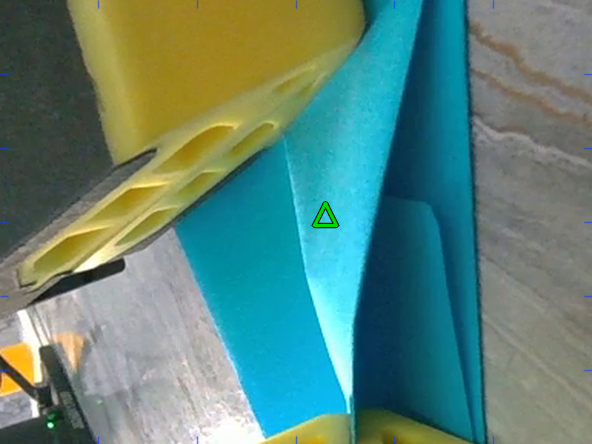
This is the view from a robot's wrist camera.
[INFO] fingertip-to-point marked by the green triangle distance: 1.4 inches.
